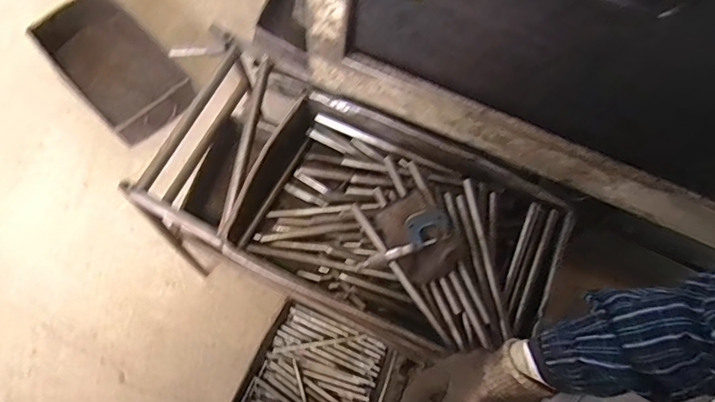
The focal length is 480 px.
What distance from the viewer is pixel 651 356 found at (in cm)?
40.2

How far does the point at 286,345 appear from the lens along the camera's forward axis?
1.25 metres

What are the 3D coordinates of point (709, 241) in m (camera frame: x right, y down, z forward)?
(0.536, 0.061, 0.726)

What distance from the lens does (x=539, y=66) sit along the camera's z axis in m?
0.59

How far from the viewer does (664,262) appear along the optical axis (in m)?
1.31

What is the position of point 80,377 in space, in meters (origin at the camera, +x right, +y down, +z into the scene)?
(-0.740, 0.473, 1.275)

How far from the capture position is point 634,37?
488 mm

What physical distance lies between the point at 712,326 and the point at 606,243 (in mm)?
1023

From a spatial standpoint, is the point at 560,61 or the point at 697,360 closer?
the point at 697,360

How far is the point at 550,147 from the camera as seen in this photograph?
67.5cm

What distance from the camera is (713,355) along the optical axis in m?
0.37

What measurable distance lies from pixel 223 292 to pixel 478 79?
967 mm

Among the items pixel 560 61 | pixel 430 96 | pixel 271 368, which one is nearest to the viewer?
pixel 560 61

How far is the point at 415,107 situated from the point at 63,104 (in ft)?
4.49

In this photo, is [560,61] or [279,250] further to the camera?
[279,250]

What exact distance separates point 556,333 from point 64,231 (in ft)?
4.61

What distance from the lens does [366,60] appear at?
26.71 inches

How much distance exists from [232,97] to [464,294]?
2.132 ft

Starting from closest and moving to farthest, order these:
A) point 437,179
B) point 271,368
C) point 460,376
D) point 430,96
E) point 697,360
point 697,360 → point 460,376 → point 430,96 → point 437,179 → point 271,368

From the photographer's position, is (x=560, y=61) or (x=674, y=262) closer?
(x=560, y=61)

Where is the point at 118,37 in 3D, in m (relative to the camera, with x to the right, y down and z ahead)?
(-0.765, -0.522, 1.523)

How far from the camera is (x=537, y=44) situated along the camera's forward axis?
0.55 metres

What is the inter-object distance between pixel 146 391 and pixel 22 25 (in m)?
1.34
